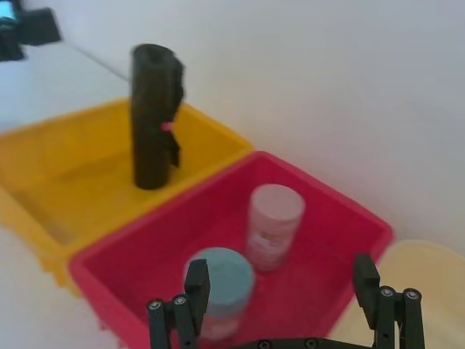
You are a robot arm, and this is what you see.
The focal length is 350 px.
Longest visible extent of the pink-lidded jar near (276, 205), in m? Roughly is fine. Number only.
0.09
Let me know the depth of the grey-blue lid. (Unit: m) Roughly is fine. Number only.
0.24
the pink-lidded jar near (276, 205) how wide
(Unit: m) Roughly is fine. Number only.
0.04
